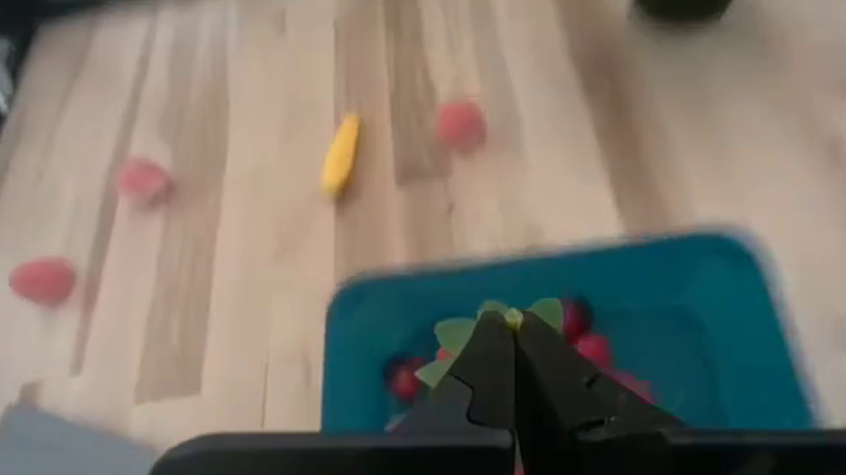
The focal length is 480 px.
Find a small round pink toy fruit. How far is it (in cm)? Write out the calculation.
Pixel: (42, 279)
Edge pixels: (42, 258), (42, 303)
Size in pixels = 303 - 258 = 45 px
True size: about 3.1 cm
Depth = focal length * true size / size in pixels = 480 * 3.1 / 45 = 33.1 cm
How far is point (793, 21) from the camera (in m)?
0.31
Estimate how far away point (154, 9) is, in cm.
46.6
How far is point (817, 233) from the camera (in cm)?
25.3
